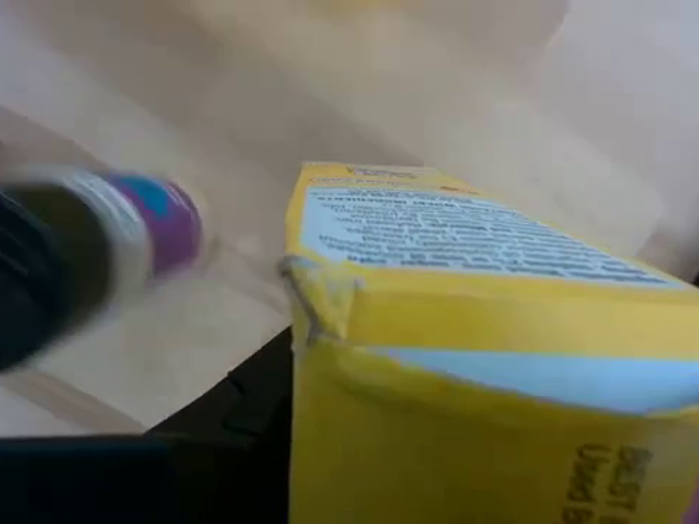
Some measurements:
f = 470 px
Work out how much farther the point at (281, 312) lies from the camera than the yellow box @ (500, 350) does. ~17.1 centimetres.
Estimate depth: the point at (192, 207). ~19.3 centimetres.
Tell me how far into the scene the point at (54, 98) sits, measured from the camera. ~20.4 centimetres.
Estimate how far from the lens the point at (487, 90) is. ~20.1 centimetres.
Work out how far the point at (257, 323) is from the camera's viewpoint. ~22.1 centimetres.
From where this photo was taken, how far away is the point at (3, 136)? ~20.7 centimetres.
